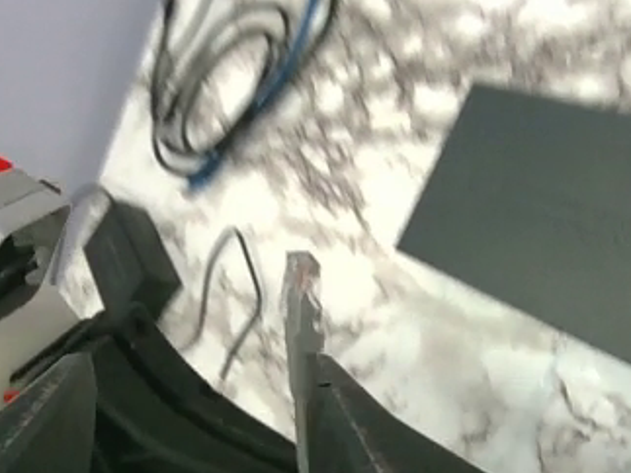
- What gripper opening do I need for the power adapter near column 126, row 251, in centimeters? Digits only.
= 6.5
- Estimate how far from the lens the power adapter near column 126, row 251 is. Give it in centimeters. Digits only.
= 61.4
